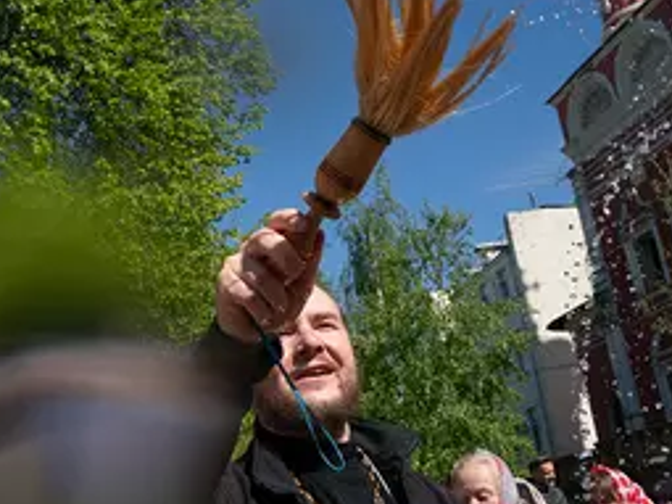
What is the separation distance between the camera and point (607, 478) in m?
7.98

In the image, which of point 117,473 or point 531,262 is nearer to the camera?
point 117,473

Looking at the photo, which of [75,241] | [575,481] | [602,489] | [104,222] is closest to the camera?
[75,241]

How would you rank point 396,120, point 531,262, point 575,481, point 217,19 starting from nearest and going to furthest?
point 396,120 < point 217,19 < point 575,481 < point 531,262

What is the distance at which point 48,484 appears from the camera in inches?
62.8

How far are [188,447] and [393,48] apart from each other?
740 mm

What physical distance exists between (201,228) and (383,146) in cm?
1085

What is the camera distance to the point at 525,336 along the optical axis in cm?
2883

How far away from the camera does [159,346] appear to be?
7.36ft

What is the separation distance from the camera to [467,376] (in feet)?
93.6

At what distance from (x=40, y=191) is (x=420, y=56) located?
29.1 feet

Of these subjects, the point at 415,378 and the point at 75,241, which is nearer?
the point at 75,241

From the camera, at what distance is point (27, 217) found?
374 centimetres

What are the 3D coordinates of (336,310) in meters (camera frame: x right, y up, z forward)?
(0.00, -0.14, 2.42)

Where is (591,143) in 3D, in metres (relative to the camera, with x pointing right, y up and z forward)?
(7.50, 3.19, 32.57)

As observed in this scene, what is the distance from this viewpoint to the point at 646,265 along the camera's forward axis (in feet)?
105

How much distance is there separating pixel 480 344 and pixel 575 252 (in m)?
22.5

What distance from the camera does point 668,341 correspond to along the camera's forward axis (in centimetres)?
3273

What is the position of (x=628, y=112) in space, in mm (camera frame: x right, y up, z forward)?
(8161, 3933, 31187)

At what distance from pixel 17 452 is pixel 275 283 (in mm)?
576

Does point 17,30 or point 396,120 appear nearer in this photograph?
point 396,120

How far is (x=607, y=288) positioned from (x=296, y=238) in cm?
3475

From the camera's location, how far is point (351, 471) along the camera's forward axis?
2311 mm
